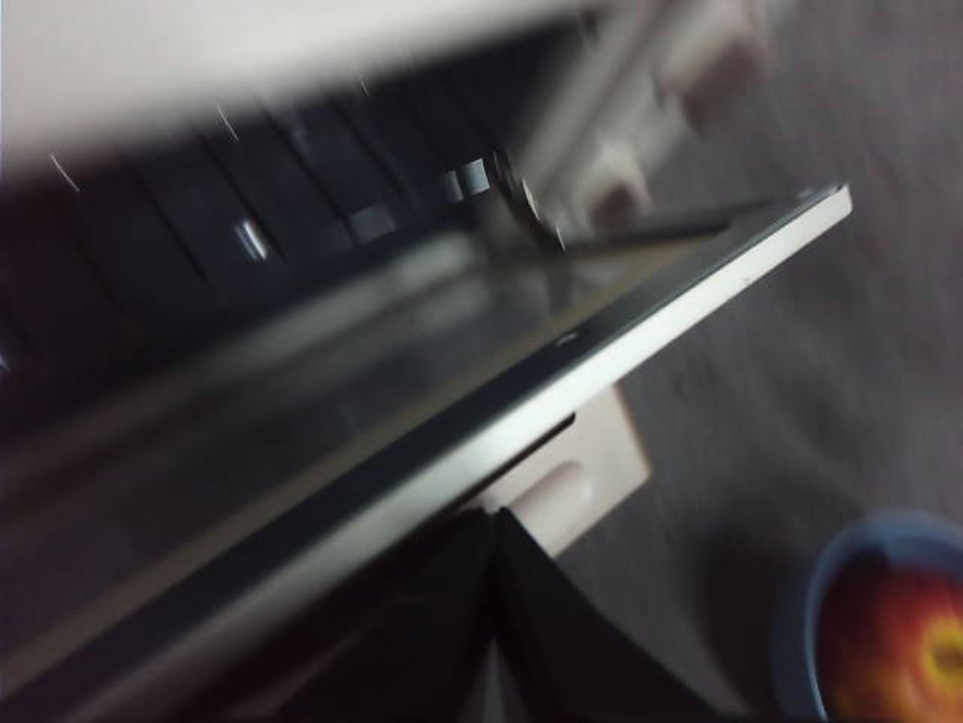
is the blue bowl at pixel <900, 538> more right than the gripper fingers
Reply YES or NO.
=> YES
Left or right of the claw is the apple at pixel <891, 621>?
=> In this image, the apple at pixel <891, 621> sits on the gripper's right.
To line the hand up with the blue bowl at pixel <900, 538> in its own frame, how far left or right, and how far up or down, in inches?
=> The alignment correction needed for the blue bowl at pixel <900, 538> in the gripper's own frame is 6.8 inches to the right and 4.0 inches down.
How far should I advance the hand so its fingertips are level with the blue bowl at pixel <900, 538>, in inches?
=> Moving straight along its axis, the tool tip reaches the level of the blue bowl at pixel <900, 538> after 5.6 inches.
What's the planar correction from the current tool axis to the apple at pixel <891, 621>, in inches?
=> To center the apple at pixel <891, 621> on the tool axis, the gripper moves 6.1 inches to the right and 4.7 inches down.
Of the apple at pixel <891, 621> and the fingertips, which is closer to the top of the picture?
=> The fingertips are nearer the top of the picture than the apple at pixel <891, 621>.
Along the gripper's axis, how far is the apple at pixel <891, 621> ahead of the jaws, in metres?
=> The forward offset of the apple at pixel <891, 621> from the gripper's fingertips along the gripper's pointing direction is 0.112 metres.
